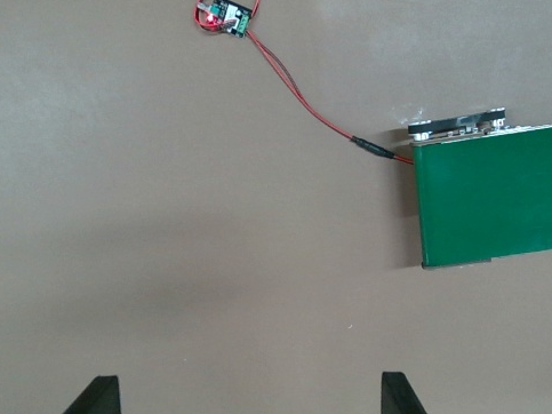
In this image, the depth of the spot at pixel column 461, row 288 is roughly 62 centimeters.
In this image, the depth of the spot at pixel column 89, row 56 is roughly 57 centimeters.
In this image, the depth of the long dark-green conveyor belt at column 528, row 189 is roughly 51 centimeters.
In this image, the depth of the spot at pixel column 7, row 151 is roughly 60 centimeters.
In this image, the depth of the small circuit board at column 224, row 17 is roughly 55 centimeters.
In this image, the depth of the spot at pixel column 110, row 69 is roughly 57 centimeters.
